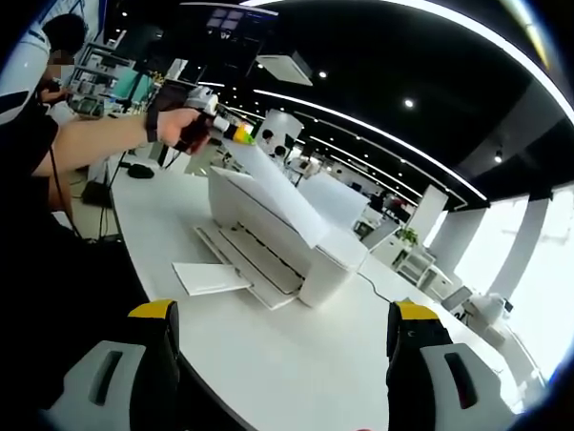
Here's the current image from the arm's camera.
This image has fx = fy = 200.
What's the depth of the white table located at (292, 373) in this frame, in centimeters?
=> Its depth is about 23.1 cm.
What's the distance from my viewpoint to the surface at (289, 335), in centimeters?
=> I'd estimate 30.8 cm.
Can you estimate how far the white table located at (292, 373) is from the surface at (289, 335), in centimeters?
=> 8.1 cm
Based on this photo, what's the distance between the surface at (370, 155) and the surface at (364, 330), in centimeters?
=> Somewhere around 516.2 cm.
